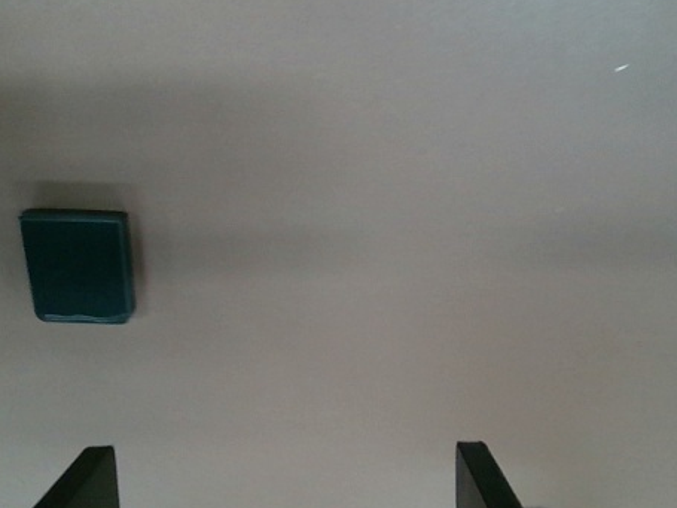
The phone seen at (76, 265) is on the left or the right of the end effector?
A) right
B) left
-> B
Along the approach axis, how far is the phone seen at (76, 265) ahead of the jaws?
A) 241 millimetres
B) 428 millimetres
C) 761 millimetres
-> A
